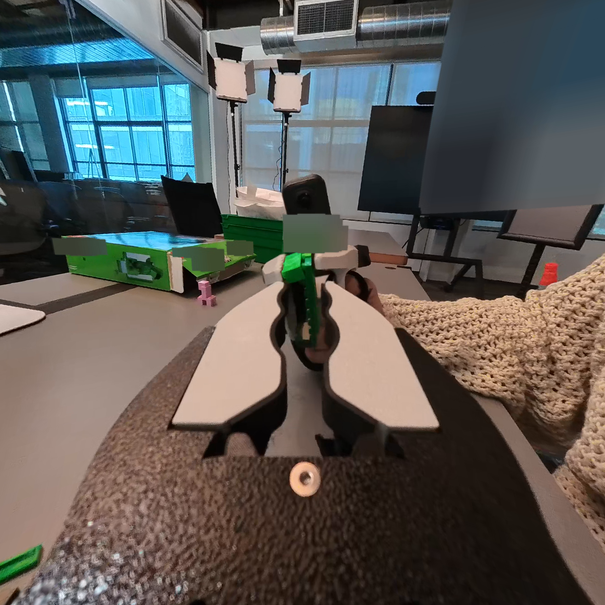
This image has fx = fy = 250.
How far is point [24, 486] from where the picture was taken, in centimeters? Just the number.

15

Compute the depth of point [46, 208] in camera coordinates. (Unit: centimeters) Just the number.

258

Please tell me the depth of point [213, 315] as seen from the camera. (Unit: centimeters) Just the number.

39

How far is point [20, 273] from where the picture was taken, in centimeters? Just the number.

220

Is point [187, 205] nearer the camera than point [241, 266], or is it the reverse?

point [241, 266]

Say how far point [24, 486] is from point [20, 273]. (Unit: centimeters) Just the number.

309

Give me the depth of point [268, 15]. (Unit: centimeters) Just the number.

326

